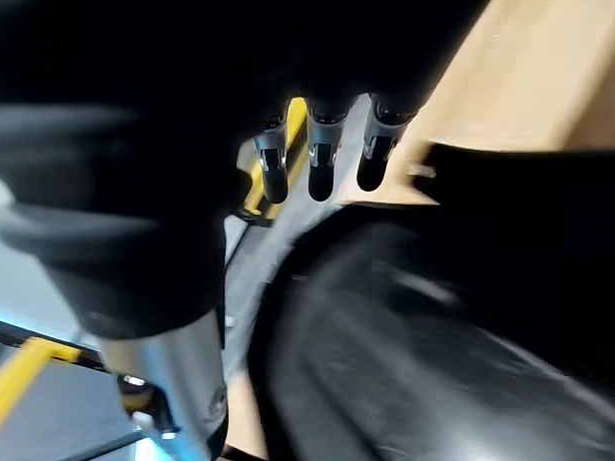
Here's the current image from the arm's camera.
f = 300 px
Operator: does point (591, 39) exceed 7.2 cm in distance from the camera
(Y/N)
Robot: Y
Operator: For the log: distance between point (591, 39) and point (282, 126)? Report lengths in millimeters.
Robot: 156
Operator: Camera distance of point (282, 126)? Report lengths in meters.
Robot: 0.120
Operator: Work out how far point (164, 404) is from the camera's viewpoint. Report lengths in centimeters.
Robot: 8.9
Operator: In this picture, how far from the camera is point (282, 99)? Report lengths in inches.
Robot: 2.5
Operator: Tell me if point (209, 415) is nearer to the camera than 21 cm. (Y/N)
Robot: Y
